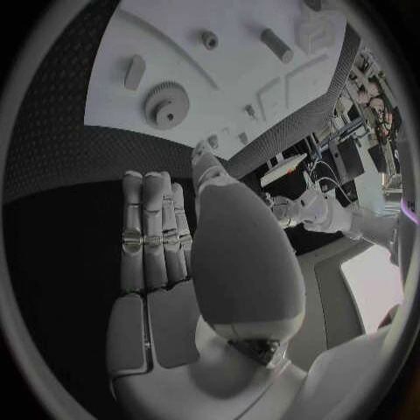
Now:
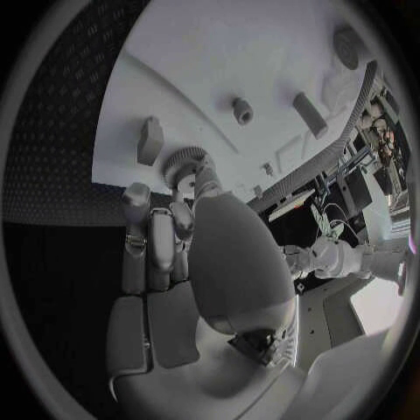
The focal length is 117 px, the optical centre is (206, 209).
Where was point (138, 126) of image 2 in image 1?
[125, 64]
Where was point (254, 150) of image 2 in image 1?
[232, 88]
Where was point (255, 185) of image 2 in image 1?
[240, 132]
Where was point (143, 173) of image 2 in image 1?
[129, 111]
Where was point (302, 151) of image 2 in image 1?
[285, 99]
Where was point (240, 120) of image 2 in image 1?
[207, 46]
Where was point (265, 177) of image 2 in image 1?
[249, 122]
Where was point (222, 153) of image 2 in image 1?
[201, 88]
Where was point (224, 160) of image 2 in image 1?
[204, 96]
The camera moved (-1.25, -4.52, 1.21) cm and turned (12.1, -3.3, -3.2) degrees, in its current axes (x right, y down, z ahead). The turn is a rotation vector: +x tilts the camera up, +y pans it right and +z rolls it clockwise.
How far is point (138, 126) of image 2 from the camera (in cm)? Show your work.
Same point in image 1: (125, 64)
Lens distortion: too large to triangulate
Depth: about 7.5 cm
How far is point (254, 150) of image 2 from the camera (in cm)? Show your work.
Same point in image 1: (232, 88)
Lens distortion: too large to triangulate
Depth: about 15.2 cm
